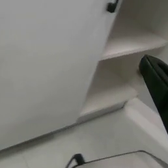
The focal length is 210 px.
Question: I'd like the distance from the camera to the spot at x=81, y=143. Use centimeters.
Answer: 92.4 cm.

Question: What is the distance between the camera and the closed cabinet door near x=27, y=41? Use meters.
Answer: 0.458 m.

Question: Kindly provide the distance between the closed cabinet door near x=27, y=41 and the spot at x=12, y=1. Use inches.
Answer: 3.9 in.

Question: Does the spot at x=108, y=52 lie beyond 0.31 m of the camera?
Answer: Yes.

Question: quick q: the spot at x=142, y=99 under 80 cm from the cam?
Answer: No.

